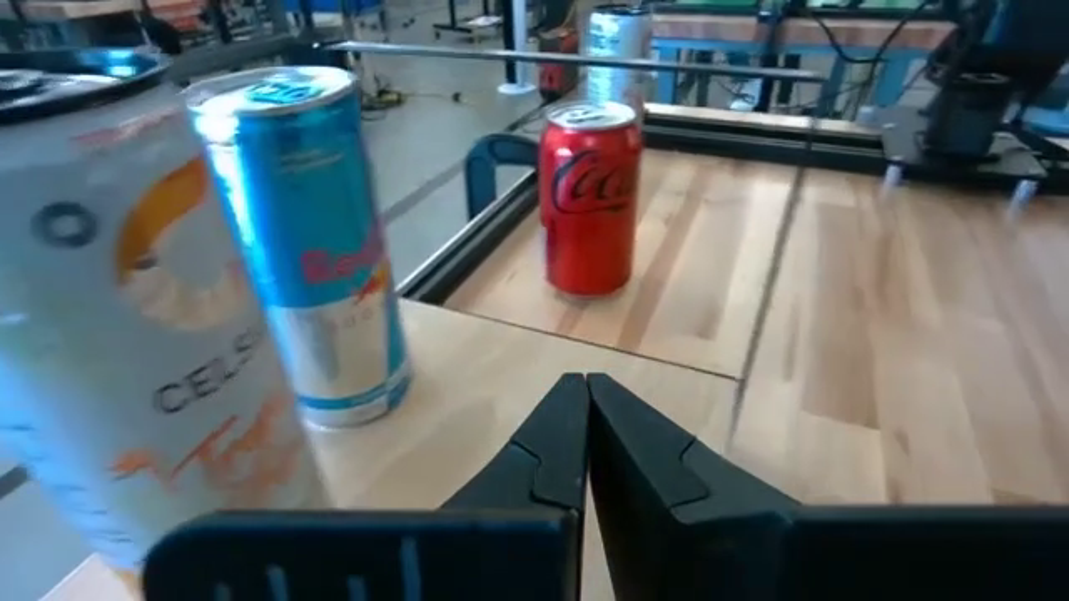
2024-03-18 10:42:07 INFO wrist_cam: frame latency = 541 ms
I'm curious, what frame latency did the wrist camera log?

The wrist camera logged a frame latency of 541 ms.

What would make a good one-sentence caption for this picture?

A black gripper reaches over a wooden work surface with several drink cans standing on it.

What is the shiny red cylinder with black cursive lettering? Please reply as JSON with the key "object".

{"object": "Coca-Cola can"}

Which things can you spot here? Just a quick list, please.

drink cans, black gripper, wooden tabletop, metal bar, workbenches

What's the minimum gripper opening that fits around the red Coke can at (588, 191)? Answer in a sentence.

The physical width of the red Coke can at (588, 191) comes out to 6.3 cm.

